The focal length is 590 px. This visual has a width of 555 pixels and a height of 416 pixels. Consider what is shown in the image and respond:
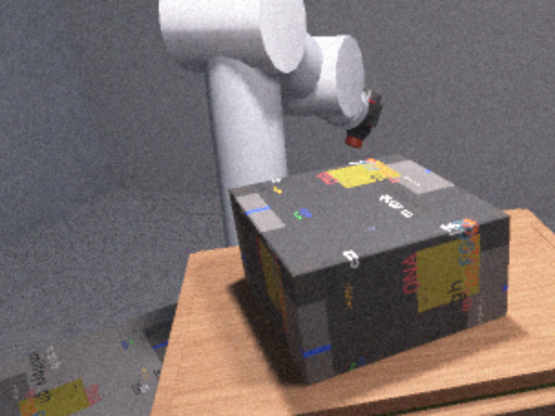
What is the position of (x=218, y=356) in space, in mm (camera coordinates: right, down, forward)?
(-32, 85, 344)

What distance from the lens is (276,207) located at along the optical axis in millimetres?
362

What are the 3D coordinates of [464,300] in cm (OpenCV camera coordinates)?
(10.6, 5.2, 31.8)

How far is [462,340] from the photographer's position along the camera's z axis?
1.046 ft

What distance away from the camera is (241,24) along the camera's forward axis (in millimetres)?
612

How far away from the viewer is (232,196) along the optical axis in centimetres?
39.2

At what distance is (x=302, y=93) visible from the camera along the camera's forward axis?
0.785 m

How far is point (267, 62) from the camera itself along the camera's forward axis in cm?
63.3

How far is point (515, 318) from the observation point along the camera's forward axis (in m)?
0.329

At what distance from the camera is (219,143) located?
68.4 cm

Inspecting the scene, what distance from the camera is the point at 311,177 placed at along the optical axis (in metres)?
0.403
